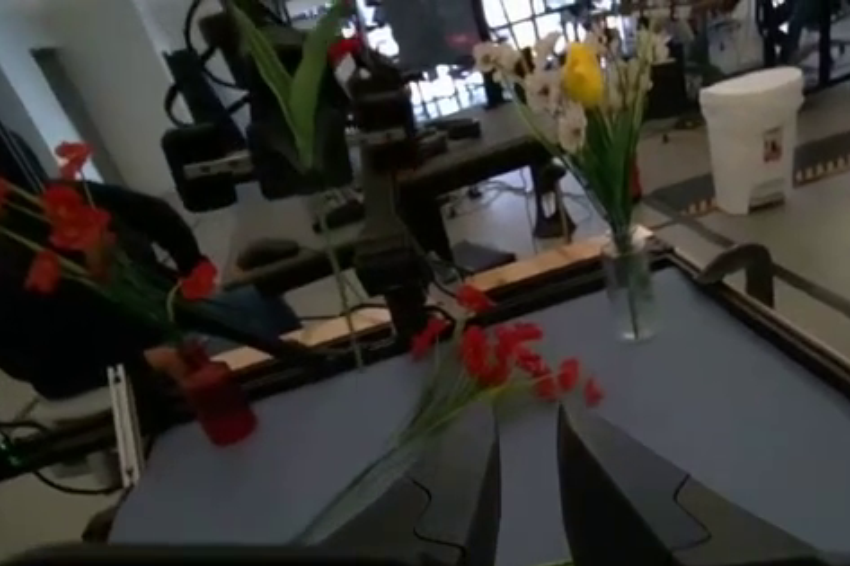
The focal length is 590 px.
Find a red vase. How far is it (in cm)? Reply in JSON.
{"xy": [212, 392], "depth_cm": 68.1}
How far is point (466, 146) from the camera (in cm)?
118.0
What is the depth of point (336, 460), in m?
0.63
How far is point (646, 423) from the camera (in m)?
0.56
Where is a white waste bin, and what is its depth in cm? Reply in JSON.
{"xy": [752, 105], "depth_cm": 270.1}
